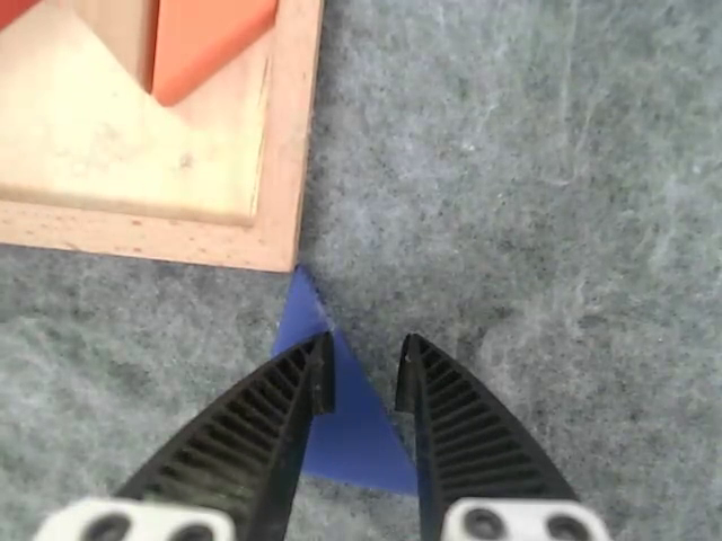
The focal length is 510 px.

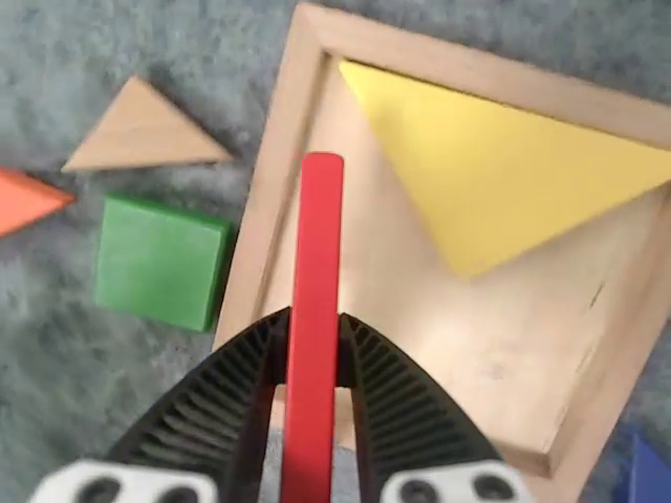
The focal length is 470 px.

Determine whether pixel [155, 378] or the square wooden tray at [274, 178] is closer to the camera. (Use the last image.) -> The square wooden tray at [274, 178].
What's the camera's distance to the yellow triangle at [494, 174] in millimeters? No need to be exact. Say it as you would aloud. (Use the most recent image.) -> One hundred thirty-one millimetres.
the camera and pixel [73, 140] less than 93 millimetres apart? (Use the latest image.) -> No.
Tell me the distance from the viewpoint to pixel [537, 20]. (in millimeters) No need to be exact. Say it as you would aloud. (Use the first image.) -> One hundred thirty-six millimetres.
